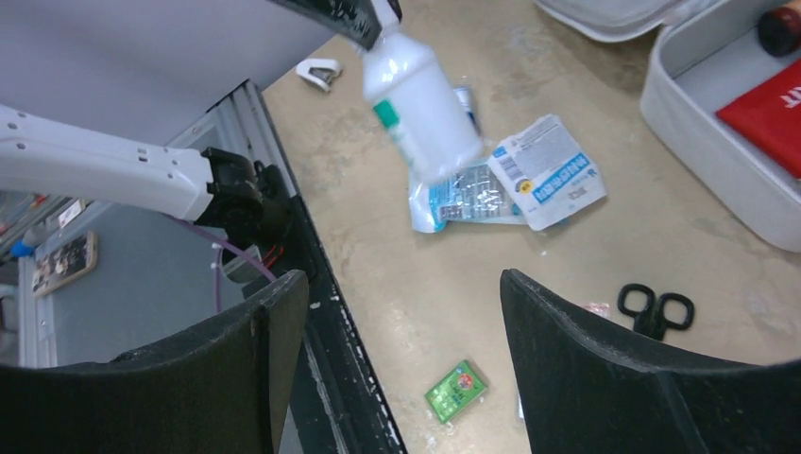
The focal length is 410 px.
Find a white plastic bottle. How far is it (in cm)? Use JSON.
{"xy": [410, 95], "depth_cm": 21.3}
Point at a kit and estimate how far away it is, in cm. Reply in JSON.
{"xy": [713, 63], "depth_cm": 41.8}
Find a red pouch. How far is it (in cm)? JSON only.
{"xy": [763, 113], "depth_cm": 37.5}
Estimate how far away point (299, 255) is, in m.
0.550
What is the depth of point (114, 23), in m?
0.547
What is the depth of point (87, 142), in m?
0.355
